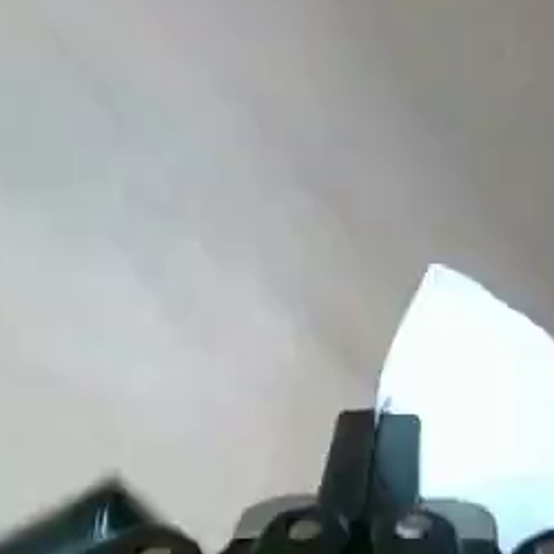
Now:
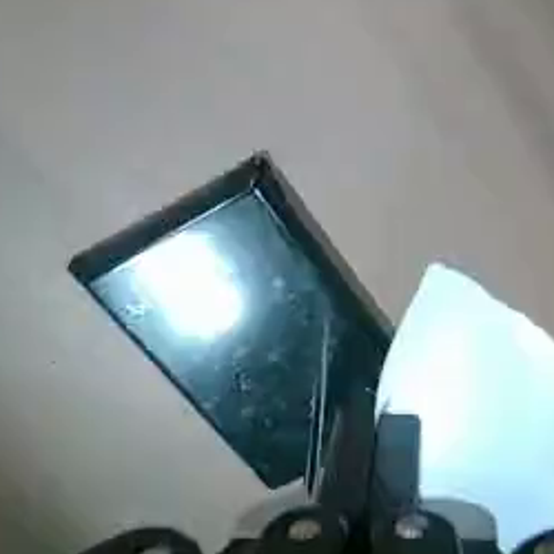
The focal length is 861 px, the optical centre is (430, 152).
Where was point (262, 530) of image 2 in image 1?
on the gripper
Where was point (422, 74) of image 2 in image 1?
[284, 404]
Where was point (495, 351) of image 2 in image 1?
moved
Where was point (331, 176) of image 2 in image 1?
[194, 503]
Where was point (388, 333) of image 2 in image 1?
out of view
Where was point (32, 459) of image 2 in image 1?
out of view
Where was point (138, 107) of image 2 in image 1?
out of view
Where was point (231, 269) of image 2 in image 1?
out of view
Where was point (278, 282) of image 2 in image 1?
out of view
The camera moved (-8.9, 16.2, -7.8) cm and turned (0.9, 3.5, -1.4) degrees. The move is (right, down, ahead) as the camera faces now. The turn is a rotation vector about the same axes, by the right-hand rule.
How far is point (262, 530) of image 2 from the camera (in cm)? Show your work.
Match in image 1: it moves with the camera, so can't triangulate
Depth ~ 10.8 cm
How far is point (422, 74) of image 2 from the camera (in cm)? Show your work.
Match in image 1: (284, 404)
Lens distortion: small
Without the rotation = (284, 404) rotated by (-0.9, -3.5, 1.4) degrees = (222, 418)
Parallax in y = 418 - 74 = 344 px
Pixels from centre = 418 - 152 = 266 px
Depth = (focal length * move down - pixels from centre * move ahead) / parallax = (861 * 16.2 - 266 * (-7.8)) / 344 = (13948.2 - (-2074.8)) / 344 = 16023 / 344 = 46.6 cm
